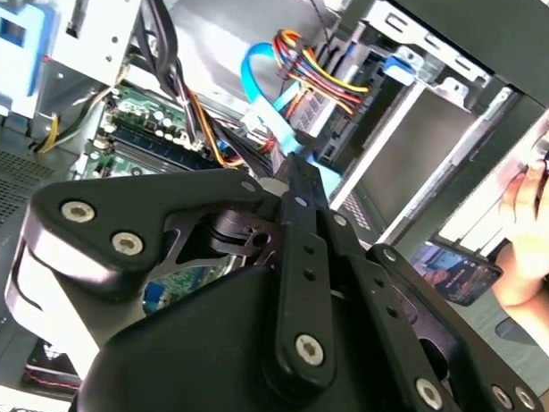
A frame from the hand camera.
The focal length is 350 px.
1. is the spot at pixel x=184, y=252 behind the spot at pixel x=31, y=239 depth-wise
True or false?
True.
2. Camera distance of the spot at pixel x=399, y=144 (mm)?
Approx. 312 mm.
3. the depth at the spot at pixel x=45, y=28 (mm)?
Approx. 164 mm.
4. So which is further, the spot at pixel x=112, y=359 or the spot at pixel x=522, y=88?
The spot at pixel x=522, y=88.
